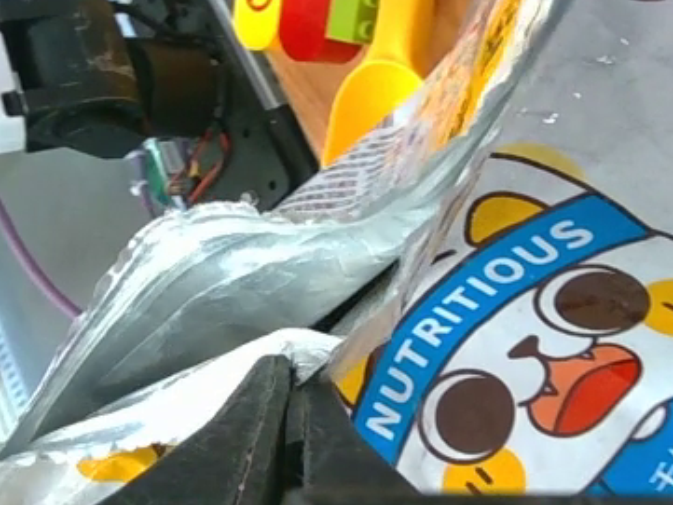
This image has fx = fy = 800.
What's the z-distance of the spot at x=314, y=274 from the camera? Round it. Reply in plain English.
The camera is separated from the spot at x=314, y=274 by 16 cm.

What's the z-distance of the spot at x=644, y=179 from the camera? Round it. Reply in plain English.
The camera is separated from the spot at x=644, y=179 by 20 cm.

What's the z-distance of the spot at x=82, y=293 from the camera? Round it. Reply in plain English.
The camera is separated from the spot at x=82, y=293 by 70 cm.

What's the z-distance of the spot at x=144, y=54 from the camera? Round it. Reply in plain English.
The camera is separated from the spot at x=144, y=54 by 48 cm.

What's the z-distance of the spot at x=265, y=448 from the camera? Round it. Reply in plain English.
The camera is separated from the spot at x=265, y=448 by 10 cm.

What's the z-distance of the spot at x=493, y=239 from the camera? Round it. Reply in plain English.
The camera is separated from the spot at x=493, y=239 by 21 cm.

